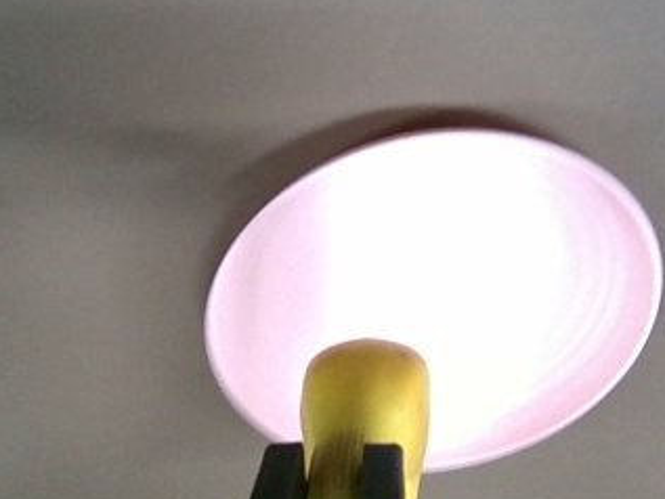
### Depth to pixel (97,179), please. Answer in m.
0.324 m.

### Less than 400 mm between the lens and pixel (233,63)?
yes

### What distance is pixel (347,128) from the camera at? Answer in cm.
Pixel (347,128) sits about 31.4 cm away.

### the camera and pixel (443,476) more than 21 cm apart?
yes

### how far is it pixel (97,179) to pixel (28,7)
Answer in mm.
They're about 72 mm apart.

